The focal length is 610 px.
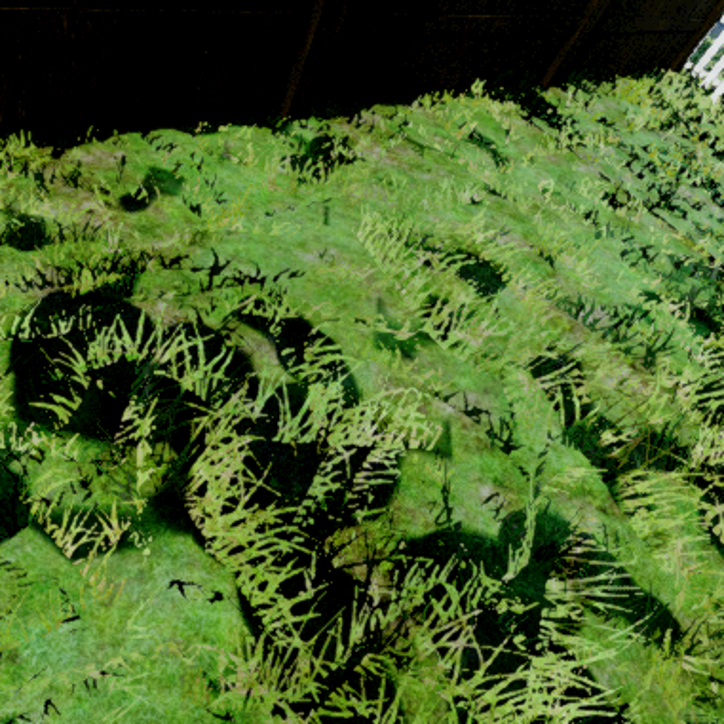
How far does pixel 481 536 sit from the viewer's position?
213 centimetres

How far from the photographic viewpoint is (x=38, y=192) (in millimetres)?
2294

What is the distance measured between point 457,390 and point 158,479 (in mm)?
1237

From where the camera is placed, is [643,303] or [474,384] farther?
[643,303]

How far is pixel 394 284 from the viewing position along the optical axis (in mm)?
2792

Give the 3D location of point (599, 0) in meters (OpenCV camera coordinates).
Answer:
(1.90, -2.91, 4.80)

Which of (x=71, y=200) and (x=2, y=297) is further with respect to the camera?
(x=71, y=200)

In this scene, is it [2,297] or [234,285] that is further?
[234,285]

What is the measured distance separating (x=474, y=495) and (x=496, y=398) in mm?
501

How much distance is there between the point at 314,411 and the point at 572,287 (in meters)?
1.94

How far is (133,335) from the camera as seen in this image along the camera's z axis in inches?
81.2

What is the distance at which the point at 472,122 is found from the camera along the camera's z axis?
14.1ft

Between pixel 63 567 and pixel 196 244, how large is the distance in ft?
4.48

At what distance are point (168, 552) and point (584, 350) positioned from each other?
187 centimetres

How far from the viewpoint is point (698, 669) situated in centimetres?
215

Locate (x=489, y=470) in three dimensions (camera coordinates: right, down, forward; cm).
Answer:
(45, 38, 232)

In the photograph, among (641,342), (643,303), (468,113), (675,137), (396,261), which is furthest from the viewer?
(675,137)

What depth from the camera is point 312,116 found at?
3504 mm

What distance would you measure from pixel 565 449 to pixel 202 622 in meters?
1.56

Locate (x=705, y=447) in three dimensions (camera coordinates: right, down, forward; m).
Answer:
(1.46, 0.35, 2.82)

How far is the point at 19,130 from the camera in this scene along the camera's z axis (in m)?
2.36

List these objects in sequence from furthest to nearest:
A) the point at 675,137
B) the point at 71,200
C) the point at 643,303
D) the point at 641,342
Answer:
the point at 675,137 > the point at 643,303 > the point at 641,342 > the point at 71,200

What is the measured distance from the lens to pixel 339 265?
8.95 ft
